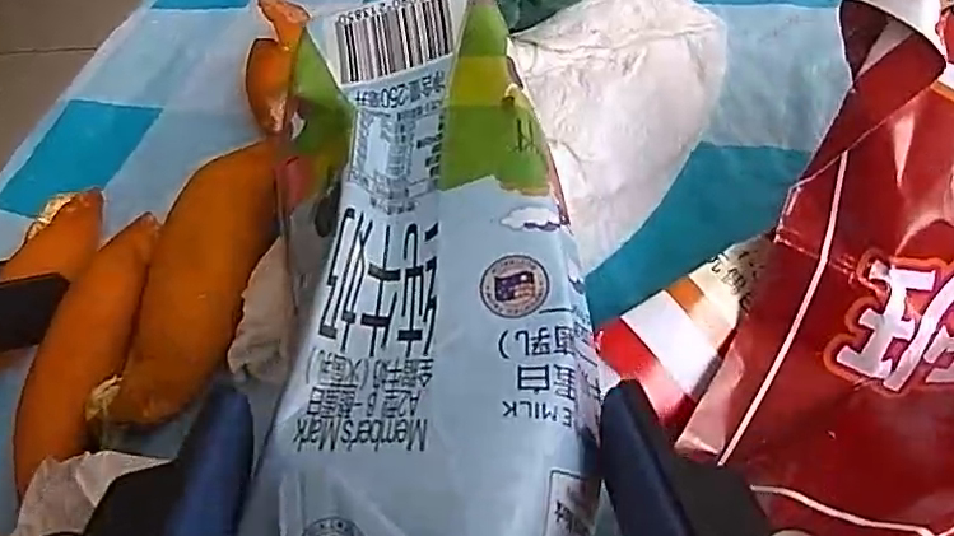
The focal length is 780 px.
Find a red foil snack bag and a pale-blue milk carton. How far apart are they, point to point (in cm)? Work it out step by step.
Red foil snack bag: at (952, 301), depth ~ 10.7 cm
Pale-blue milk carton: at (427, 363), depth ~ 10.8 cm
Gap in the image plane ~ 8.6 cm
Depth gap = 10.8 - 10.7 = 0.1 cm
Straight-line distance = sqrt(gap in the image plane**2 + depth gap**2) = sqrt(8.6**2 + 0.1**2) = 8.6 cm
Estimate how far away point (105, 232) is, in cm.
23.1
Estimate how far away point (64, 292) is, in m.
0.20
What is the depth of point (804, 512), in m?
0.11
